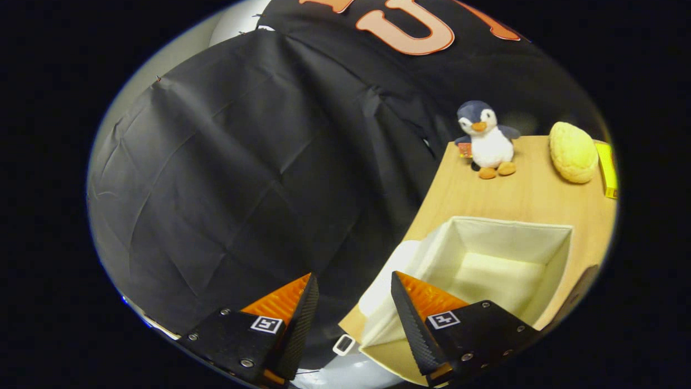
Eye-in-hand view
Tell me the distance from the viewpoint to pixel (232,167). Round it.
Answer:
56 centimetres
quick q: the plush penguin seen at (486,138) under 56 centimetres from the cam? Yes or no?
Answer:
Yes
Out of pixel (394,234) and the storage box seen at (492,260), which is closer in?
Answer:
The storage box seen at (492,260)
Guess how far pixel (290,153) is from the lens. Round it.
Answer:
66 centimetres
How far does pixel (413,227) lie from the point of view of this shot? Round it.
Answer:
54 centimetres
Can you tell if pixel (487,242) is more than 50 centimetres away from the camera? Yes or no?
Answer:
No
